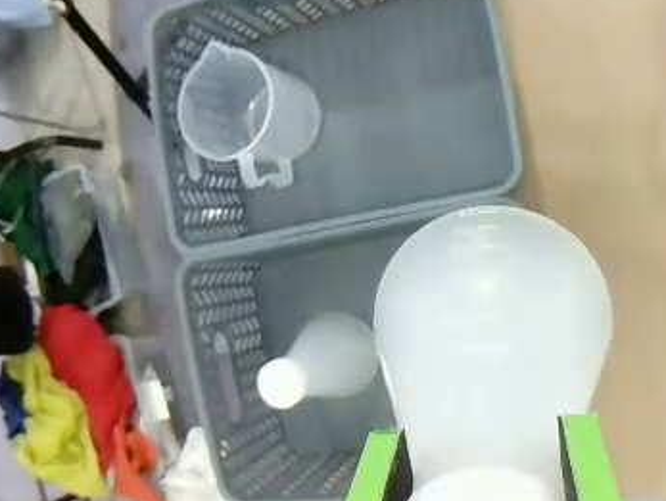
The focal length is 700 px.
The distance from the camera to the spot at (425,394) is 0.16 m.
The spot at (116,311) sits 1.86 m from the camera.
Straight-line distance, the spot at (116,106) to the spot at (91,359): 0.72 m.
The nearer to the camera, of the spot at (661,417) and the spot at (35,325), is the spot at (661,417).
Between the spot at (91,359) and the spot at (645,143), the lens is nearest to the spot at (645,143).
Seen from the camera, the spot at (116,106) lies at a depth of 1.90 m.
